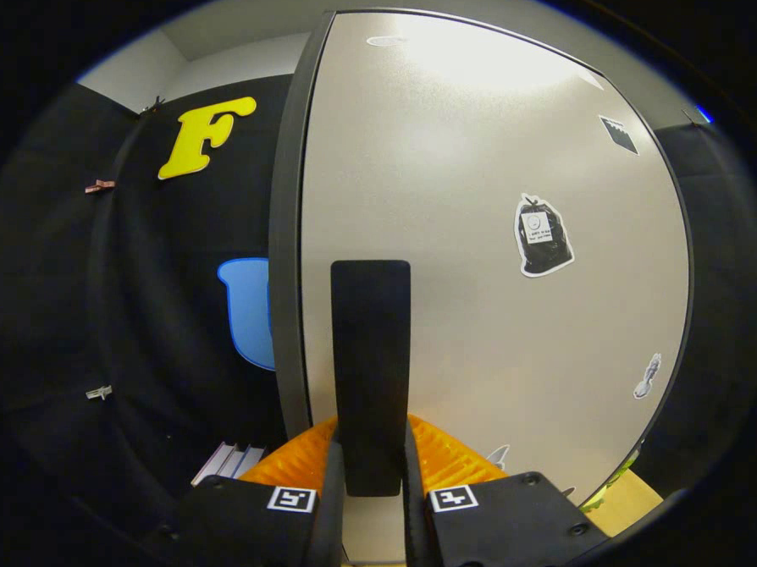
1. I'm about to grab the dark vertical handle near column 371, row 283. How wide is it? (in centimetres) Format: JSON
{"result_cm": 2.8}
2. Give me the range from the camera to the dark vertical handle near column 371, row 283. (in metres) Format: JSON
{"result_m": 0.097}
